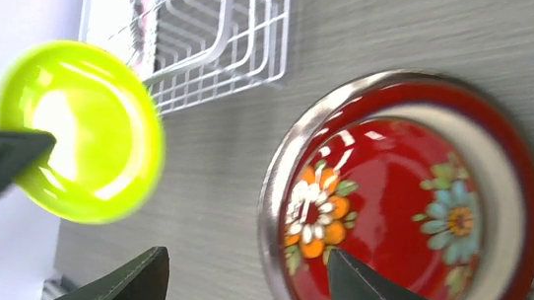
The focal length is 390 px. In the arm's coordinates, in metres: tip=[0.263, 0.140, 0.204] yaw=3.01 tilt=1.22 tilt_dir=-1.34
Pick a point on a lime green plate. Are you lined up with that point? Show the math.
Lime green plate: pixel (69, 89)
Going straight down, the gripper lands at: (406, 266)
Error right in the picture ≈ -0.211 m
Error up in the picture ≈ 0.147 m
Picture right, in the arm's axes = (cos(yaw), sin(yaw)) = (cos(3.01), sin(3.01)) = (-0.991, 0.131)
Picture up, in the arm's axes = (-sin(yaw), cos(yaw)) = (-0.131, -0.991)
Move = error right * picture right + error up * picture up = -0.211 * (-0.991, 0.131) + 0.147 * (-0.131, -0.991) = (0.190, -0.173) m
Goal = tip + move = (0.263, 0.140) + (0.190, -0.173) = (0.453, -0.033) m
Distance to move = sqrt(0.190^2 + (-0.173)^2) = 0.257 m
Lined up (within 0.02 m)? 0.257 >= 0.02, so no
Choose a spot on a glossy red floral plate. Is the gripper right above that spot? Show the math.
Glossy red floral plate: pixel (404, 172)
Going straight down, the gripper lands at: (406, 266)
Error right in the picture ≈ 0.003 m
Error up in the picture ≈ 0.062 m
Picture right, in the arm's axes = (cos(yaw), sin(yaw)) = (cos(3.01), sin(3.01)) = (-0.991, 0.131)
Picture up, in the arm's axes = (-sin(yaw), cos(yaw)) = (-0.131, -0.991)
Move = error right * picture right + error up * picture up = 0.003 * (-0.991, 0.131) + 0.062 * (-0.131, -0.991) = (-0.011, -0.061) m
Goal = tip + move = (0.263, 0.140) + (-0.011, -0.061) = (0.252, 0.079) m
Distance to move = sqrt((-0.011)^2 + (-0.061)^2) = 0.062 m
Lined up (within 0.02 m)? 0.062 >= 0.02, so no
